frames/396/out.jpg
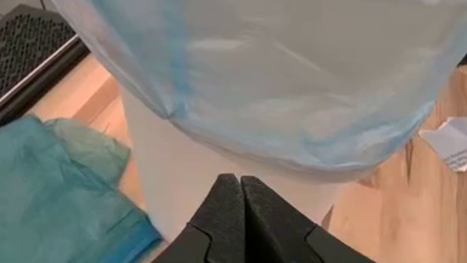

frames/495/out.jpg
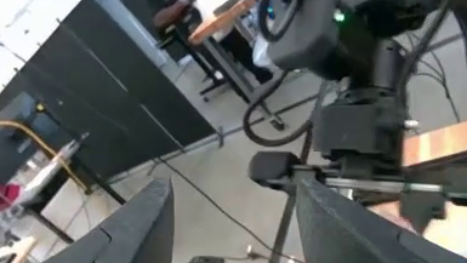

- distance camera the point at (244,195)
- 288.8 centimeters
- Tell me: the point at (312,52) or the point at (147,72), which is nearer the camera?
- the point at (312,52)
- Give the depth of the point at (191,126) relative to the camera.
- 380.0 centimeters
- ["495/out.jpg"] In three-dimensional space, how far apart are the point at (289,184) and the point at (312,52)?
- 11.5 centimeters
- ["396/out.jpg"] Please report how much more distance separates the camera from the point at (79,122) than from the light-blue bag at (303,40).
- 28.6 centimeters
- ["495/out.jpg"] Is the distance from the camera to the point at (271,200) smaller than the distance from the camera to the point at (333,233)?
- no
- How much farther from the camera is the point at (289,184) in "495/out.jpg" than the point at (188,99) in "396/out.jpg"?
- 17.5 centimeters
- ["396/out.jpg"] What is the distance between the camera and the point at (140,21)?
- 15.9 centimeters
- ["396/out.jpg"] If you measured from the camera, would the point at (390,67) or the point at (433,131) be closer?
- the point at (390,67)
